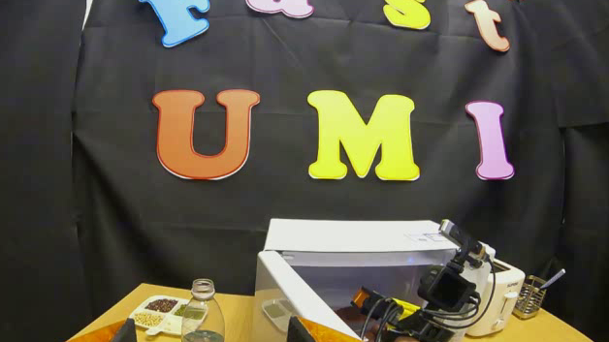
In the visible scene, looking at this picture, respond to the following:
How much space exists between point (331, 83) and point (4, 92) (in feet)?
3.010

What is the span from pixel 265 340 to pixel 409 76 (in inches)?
37.04

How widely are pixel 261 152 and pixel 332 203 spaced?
0.864 ft

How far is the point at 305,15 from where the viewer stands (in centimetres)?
92.5

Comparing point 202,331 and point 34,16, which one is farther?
point 34,16

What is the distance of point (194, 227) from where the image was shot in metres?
0.809

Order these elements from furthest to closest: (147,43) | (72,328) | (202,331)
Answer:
(147,43) → (72,328) → (202,331)

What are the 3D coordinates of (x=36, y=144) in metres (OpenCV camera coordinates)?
(-0.678, -0.092, 0.577)

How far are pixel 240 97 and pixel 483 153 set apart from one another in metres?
0.804

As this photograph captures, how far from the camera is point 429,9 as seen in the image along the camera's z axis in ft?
3.209

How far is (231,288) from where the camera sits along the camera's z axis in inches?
32.11

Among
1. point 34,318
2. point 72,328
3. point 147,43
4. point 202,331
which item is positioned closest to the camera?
point 202,331

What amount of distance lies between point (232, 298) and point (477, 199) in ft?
2.704

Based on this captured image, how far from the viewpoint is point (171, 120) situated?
0.820 m

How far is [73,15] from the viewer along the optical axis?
25.79 inches

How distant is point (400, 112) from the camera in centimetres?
93.0

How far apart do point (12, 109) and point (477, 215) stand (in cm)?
139.3

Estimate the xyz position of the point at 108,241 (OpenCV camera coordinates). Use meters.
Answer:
(-0.569, 0.239, 0.757)

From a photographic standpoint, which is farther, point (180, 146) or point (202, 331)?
point (180, 146)

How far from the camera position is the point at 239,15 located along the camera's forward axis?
0.890 metres

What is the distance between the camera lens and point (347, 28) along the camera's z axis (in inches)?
37.06

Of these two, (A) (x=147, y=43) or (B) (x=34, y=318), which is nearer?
(B) (x=34, y=318)

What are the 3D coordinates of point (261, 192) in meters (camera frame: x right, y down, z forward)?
(-0.119, 0.068, 0.856)
